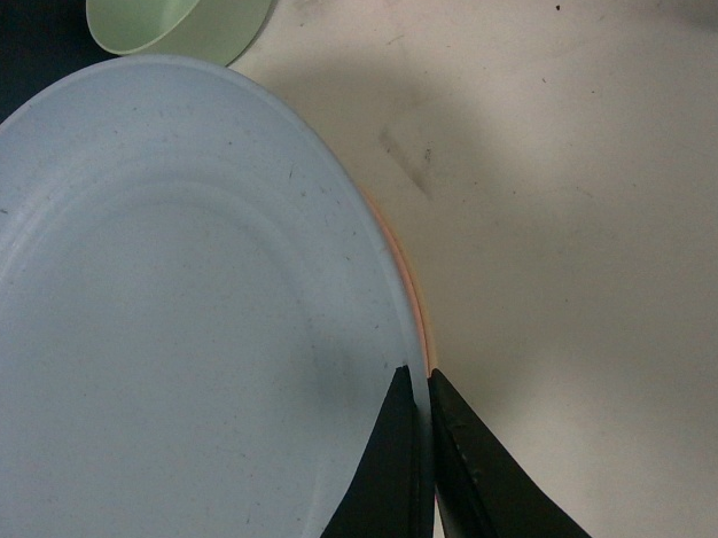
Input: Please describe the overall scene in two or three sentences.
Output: A large pale blue-grey plate fills the left side of the view, with the orange edge of another item visible just beneath its rim. Two dark gripper fingers are positioned on either side of the plate's edge at the bottom, and part of a light green, cup-like object appears at the top left. The items rest on a light-coloured surface marked with small specks and scuffs.
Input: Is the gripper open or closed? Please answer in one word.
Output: Closed
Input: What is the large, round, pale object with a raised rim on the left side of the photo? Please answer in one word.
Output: Plate
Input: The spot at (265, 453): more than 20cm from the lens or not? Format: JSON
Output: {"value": false}
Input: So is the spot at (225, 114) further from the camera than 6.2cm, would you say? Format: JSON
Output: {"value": true}
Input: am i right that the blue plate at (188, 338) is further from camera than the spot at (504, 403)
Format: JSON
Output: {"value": false}
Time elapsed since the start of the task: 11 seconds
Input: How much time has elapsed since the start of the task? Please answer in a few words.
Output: 11 seconds
